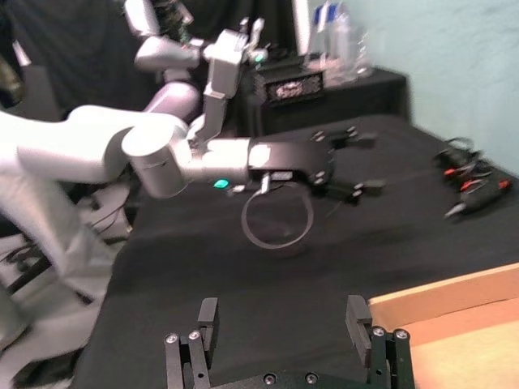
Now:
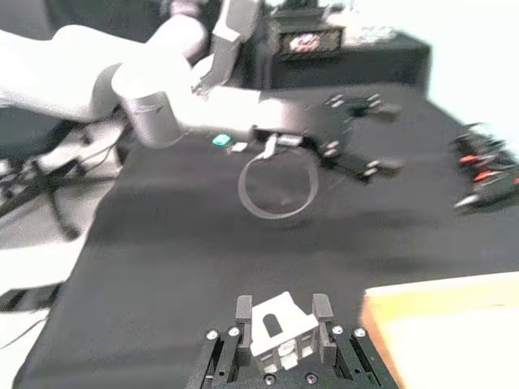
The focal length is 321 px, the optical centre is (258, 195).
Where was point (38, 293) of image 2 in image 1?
[56, 365]
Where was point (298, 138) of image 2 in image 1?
[289, 173]
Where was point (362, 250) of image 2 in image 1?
[365, 268]
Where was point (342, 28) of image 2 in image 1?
[322, 72]
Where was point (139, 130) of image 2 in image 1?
[148, 185]
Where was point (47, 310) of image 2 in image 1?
[67, 381]
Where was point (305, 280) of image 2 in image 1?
[314, 302]
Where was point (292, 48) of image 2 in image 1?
[279, 95]
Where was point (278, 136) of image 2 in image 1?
[271, 174]
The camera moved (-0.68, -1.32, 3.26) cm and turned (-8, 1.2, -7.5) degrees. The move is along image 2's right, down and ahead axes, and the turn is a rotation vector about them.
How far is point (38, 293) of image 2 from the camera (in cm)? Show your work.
Same point in image 1: (56, 365)
Lens distortion: small
With the camera's turn undone = (56, 365) rotated by (8, -1.2, 7.5) degrees = (41, 287)
Parallax in y = 287 - 293 = -6 px, too small to triangulate
Estimated depth: about 111.0 cm
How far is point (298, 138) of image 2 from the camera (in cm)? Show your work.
Same point in image 1: (289, 173)
Lens distortion: small
With the camera's turn undone = (289, 173) rotated by (8, -1.2, 7.5) degrees = (288, 131)
Parallax in x = 288 - 298 = -10 px
Pixels from centre = 288 - 258 = 30 px
Depth = (focal length * move right - pixels from centre * move ahead) / parallax = (321 * (-0.68) - 30 * 3.26) / (-10) = (-218.28 - 97.8) / (-10) = -316.08 / (-10) = 31.6 cm
